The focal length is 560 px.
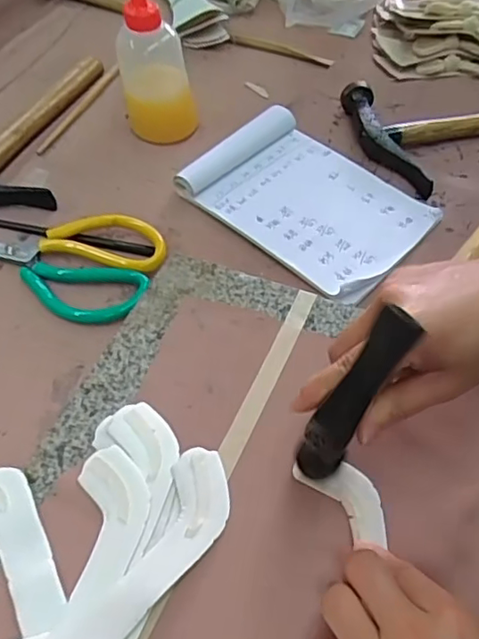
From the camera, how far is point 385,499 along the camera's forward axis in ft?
1.092

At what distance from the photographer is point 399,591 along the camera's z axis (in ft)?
0.829

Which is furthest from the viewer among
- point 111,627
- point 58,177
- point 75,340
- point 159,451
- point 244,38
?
point 244,38

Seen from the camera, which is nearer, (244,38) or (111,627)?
(111,627)

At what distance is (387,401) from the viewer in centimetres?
28.4

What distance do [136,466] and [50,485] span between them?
5.2 cm

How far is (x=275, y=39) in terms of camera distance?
0.688 m

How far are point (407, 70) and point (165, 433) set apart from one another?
1.663 ft

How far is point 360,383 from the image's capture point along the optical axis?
255mm

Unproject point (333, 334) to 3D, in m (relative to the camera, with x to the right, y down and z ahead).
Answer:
(0.073, 0.012, 0.412)

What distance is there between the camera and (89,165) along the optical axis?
0.576 metres

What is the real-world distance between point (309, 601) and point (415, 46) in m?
0.598

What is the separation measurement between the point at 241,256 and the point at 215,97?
0.234 meters

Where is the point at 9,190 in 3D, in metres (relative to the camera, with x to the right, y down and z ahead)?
(-0.188, -0.107, 0.529)

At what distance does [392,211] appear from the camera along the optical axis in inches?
20.09

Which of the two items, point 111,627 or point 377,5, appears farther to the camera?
point 377,5

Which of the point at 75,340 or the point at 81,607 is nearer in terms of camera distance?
the point at 81,607

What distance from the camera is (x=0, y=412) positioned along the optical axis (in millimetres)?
424

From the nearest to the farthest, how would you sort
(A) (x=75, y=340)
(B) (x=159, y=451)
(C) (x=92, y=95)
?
(B) (x=159, y=451)
(A) (x=75, y=340)
(C) (x=92, y=95)

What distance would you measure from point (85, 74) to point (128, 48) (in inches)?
4.56

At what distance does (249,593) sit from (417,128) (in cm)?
45.8

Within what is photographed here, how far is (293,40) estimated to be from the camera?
0.683m

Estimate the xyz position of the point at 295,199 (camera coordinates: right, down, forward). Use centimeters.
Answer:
(5.6, -10.7, 51.9)
